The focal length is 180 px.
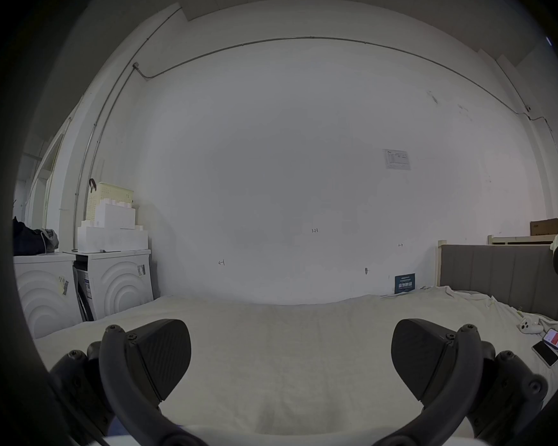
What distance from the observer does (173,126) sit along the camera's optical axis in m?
1.384

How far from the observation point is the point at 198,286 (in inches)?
47.95

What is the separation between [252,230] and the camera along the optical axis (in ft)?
3.951

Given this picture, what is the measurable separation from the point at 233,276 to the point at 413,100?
87.59 inches

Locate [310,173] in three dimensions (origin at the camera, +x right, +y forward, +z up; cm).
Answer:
(21.4, 119.4, 33.9)

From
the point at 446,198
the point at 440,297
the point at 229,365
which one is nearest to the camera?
the point at 229,365

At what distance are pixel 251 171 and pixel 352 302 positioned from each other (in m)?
1.099

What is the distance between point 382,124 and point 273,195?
1051mm

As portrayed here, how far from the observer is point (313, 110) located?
123.7 cm

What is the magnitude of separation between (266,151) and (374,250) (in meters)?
1.022

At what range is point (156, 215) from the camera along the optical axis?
1.327 m

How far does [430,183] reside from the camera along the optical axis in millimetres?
1079

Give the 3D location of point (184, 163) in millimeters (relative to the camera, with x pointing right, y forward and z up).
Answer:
(-781, 1326, 491)

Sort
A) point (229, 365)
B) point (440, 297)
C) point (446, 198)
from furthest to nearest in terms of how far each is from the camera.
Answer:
point (446, 198) → point (440, 297) → point (229, 365)

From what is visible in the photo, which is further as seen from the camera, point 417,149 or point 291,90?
point 291,90

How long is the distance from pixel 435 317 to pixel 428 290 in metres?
0.455

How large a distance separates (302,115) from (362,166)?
60.1 centimetres

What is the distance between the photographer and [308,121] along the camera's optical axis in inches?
48.49

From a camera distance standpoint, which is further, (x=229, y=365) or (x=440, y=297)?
(x=440, y=297)

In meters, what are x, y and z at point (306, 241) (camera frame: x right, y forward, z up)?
(0.174, 1.156, -0.117)

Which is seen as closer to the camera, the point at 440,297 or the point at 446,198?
the point at 440,297

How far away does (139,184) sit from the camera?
138.5 cm

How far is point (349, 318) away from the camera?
75.0 centimetres
